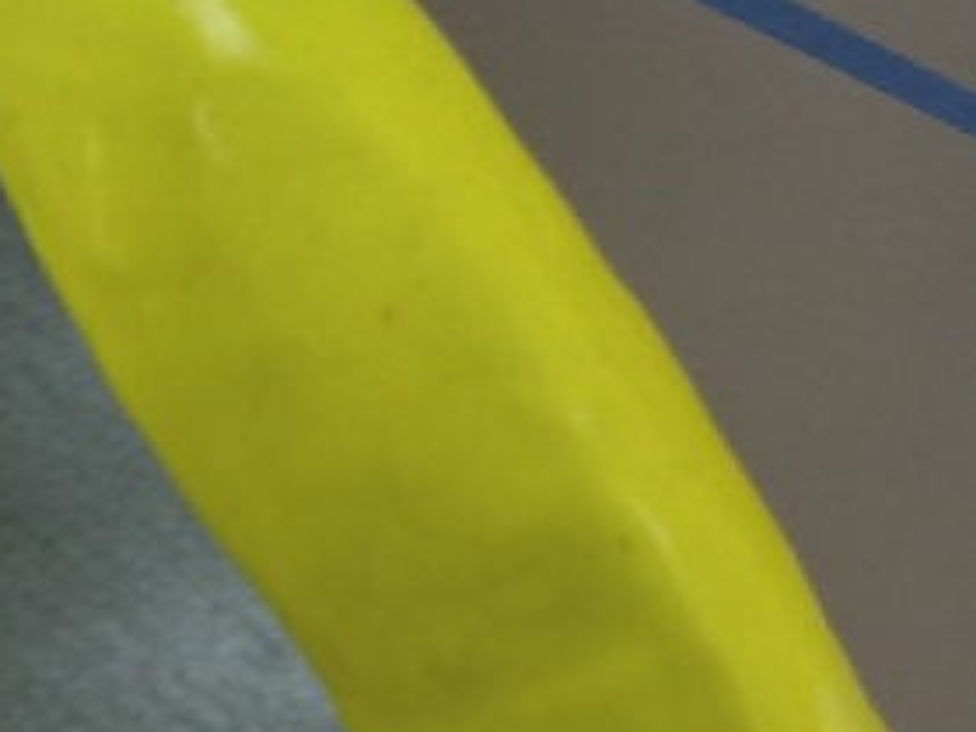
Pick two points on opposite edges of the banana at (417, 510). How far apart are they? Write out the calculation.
Actual size ~ 4.1 cm
Edge pixels: (272, 598), (671, 358)
Size in pixels = sqrt((671 - 272)**2 + (598 - 358)**2) = 466 px
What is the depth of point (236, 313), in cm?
13.0
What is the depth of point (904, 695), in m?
0.389
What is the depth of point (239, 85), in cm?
13.2
